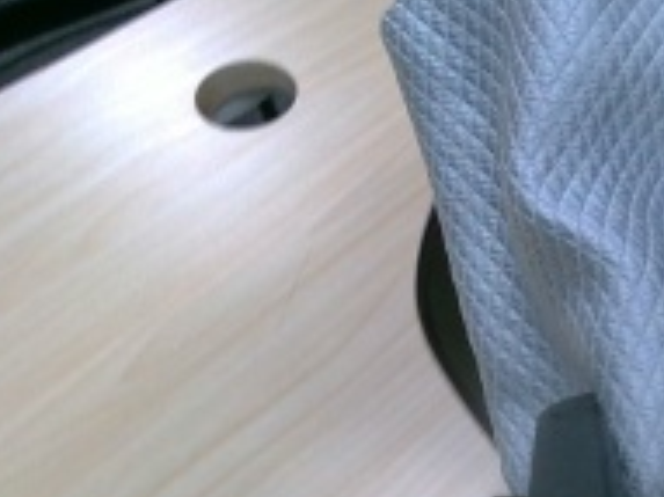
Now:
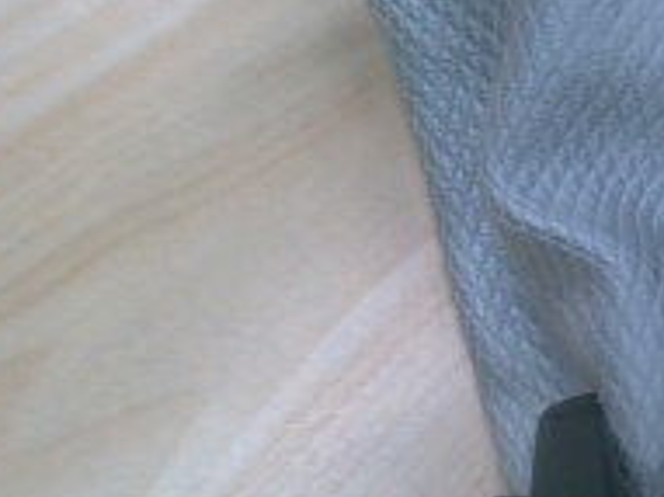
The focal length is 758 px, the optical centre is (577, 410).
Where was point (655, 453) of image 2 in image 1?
moved
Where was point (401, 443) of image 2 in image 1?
out of view
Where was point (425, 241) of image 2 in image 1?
out of view
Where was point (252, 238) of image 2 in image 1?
out of view
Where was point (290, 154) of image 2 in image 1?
out of view
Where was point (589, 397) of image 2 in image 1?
on the gripper
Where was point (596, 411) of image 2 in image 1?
on the gripper
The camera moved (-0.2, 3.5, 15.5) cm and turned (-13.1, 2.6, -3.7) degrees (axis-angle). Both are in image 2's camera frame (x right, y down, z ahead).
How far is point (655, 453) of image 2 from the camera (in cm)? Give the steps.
Same point in image 1: it moved, so can't triangulate
Depth by eye ≈ 8.7 cm
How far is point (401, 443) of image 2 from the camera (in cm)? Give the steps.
Same point in image 1: out of view, so can't triangulate
Depth by eye ≈ 12.2 cm
